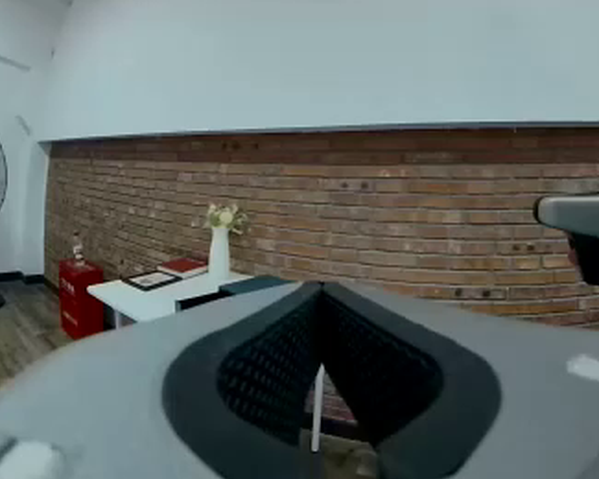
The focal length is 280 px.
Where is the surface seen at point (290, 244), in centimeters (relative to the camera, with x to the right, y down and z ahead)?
(-4.1, 2.2, 128.5)

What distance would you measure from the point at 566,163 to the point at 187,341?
1.301 m

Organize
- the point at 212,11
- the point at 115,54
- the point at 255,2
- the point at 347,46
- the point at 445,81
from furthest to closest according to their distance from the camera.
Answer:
the point at 115,54
the point at 212,11
the point at 255,2
the point at 347,46
the point at 445,81

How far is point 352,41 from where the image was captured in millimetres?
892

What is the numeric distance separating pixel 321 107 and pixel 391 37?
39.8 centimetres

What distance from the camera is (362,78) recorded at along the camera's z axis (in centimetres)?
90.8

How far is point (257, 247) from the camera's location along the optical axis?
1.357 metres

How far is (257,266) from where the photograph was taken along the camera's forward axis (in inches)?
53.87

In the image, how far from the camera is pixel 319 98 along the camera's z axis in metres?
0.988

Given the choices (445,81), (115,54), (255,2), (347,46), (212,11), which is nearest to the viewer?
(445,81)

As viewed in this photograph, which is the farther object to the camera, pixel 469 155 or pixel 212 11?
pixel 212 11

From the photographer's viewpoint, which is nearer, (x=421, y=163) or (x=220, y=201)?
(x=421, y=163)

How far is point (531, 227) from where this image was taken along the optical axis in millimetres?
893

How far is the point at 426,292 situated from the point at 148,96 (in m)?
1.755

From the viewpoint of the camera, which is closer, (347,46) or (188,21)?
(347,46)

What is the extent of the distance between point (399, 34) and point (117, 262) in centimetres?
217.3

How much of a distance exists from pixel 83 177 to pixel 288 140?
1883 millimetres

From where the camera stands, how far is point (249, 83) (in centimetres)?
109.9

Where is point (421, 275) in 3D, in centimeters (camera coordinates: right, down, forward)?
(47.5, 16.0, 108.5)

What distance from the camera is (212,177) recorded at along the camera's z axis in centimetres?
141.4

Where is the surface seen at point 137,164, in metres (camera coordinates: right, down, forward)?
(-1.076, -0.433, 1.658)

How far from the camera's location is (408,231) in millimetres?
1080

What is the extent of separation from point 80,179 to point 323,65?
87.24 inches
